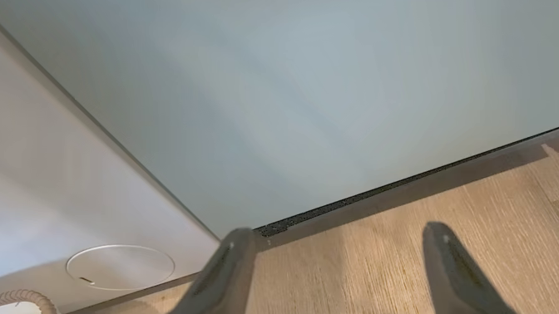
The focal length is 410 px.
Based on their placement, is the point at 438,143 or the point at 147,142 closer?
the point at 147,142

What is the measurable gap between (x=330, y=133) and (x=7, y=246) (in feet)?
1.090

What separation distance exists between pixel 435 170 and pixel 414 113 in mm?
120

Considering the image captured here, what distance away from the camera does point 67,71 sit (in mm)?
286

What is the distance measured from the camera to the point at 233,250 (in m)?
0.097

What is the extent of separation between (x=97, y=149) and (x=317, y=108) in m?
0.175

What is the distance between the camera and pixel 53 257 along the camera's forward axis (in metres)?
0.447

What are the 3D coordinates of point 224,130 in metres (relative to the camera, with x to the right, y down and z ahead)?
(-0.044, -0.021, 0.341)

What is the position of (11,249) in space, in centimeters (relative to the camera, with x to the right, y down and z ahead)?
(-26.3, 9.2, 42.8)

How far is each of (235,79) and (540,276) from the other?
36.0 centimetres

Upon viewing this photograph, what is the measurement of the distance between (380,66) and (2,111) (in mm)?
268

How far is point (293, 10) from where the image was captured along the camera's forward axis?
0.271m

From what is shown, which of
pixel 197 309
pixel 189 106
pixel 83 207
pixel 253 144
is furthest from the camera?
pixel 83 207

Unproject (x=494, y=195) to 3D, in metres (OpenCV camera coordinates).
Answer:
(0.259, 0.046, 0.460)

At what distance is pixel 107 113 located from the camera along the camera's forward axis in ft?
1.033

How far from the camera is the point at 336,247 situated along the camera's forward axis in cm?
49.5

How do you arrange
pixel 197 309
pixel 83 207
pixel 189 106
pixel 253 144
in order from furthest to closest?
pixel 83 207, pixel 253 144, pixel 189 106, pixel 197 309

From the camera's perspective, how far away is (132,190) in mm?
382

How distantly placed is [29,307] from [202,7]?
14.93 inches

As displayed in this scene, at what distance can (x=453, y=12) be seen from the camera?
0.927ft

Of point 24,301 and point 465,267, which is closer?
point 465,267

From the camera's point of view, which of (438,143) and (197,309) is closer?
(197,309)

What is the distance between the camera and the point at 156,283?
52.2cm
